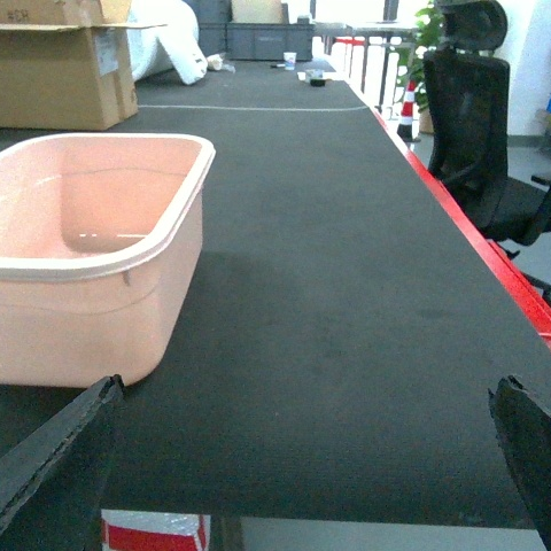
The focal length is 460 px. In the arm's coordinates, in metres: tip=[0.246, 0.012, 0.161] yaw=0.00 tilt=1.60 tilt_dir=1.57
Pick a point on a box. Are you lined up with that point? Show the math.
Box: at (62, 311)
Spot straight below the gripper: below the image
Offset right in the image: about -0.156 m
Offset up in the image: about 0.205 m
Image right, in the arm's axes = (cos(yaw), sin(yaw)) = (cos(0.00), sin(0.00)) = (1.000, 0.000)
Image up, in the arm's axes = (-sin(yaw), cos(yaw)) = (0.000, 1.000)
Move = offset right * image right + offset up * image up = -0.156 * (1.000, 0.000) + 0.205 * (0.000, 1.000) = (-0.156, 0.205) m
New position = tip + move = (0.246, 0.012) + (-0.156, 0.205) = (0.090, 0.217) m
Distance to move = sqrt((-0.156)^2 + 0.205^2) = 0.258 m
Lined up (within 0.02 m)? 0.258 >= 0.02, so no
